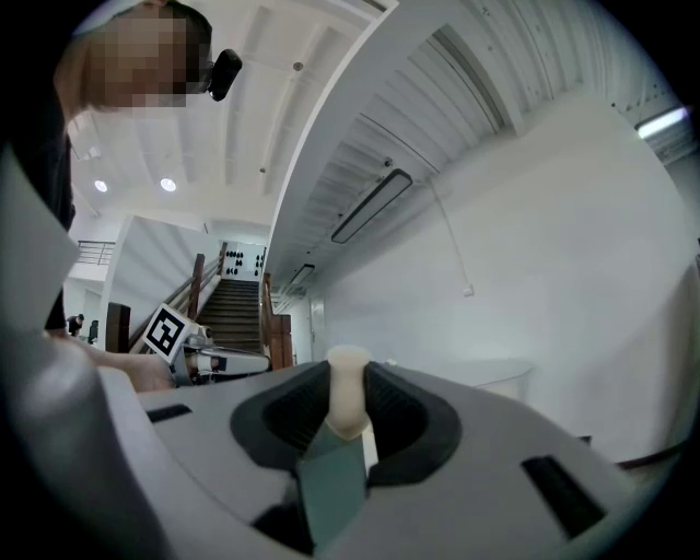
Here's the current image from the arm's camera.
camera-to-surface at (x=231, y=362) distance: 0.20 meters.
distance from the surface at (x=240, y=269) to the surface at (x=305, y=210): 5.44 meters.
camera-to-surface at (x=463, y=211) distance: 1.29 meters.
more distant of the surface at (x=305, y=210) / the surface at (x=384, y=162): The surface at (x=305, y=210).
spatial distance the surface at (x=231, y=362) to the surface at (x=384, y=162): 1.86 meters.
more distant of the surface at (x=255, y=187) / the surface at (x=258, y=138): The surface at (x=255, y=187).
